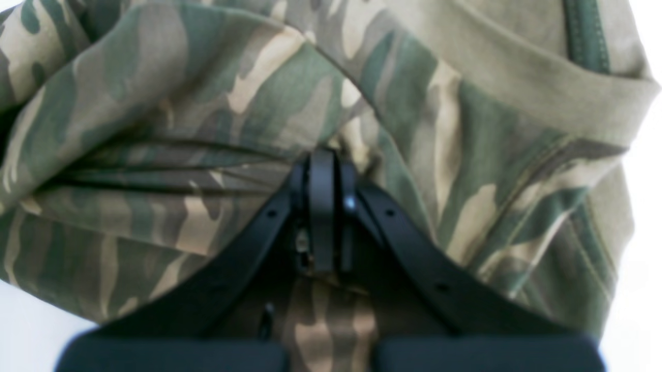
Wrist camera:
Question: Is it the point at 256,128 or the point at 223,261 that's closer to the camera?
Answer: the point at 223,261

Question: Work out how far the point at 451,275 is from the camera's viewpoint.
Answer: 6.0 cm

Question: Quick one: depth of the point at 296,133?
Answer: 11.0 cm

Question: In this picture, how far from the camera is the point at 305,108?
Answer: 10.9 cm

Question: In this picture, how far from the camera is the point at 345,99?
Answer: 10.7 cm

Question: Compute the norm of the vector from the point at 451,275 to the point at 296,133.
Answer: 7.5 cm

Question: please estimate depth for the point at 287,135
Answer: 11.1 cm

